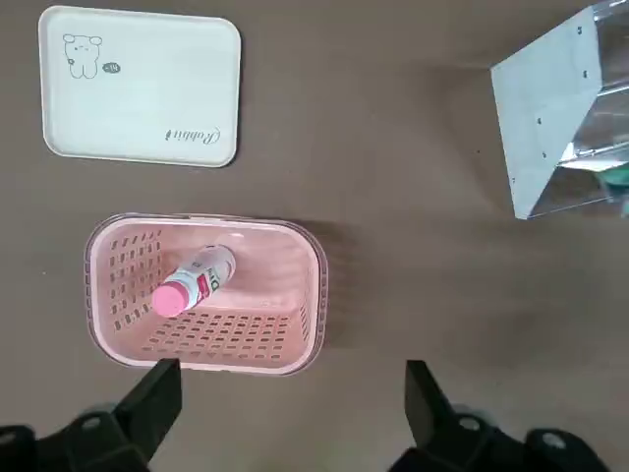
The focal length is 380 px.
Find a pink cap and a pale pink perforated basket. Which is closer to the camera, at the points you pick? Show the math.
Pink cap: at (171, 297), depth ≈ 43.3 cm
Pale pink perforated basket: at (260, 324), depth ≈ 60.6 cm
Depths: 43.3 < 60.6
Closer to the camera: pink cap
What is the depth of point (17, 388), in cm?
68.1
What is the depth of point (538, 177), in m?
0.525
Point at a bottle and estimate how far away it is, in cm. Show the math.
Location: (208, 270)
Edge pixels: (180, 265), (206, 298)
Span in the image = √((206 − 180)² + (298 − 265)²) = 42 px
True span ≈ 5.3 cm
Depth = focal length × true span ÷ span in the image = 380 × 5.3 ÷ 42 = 48.0 cm
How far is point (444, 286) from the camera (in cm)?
64.1
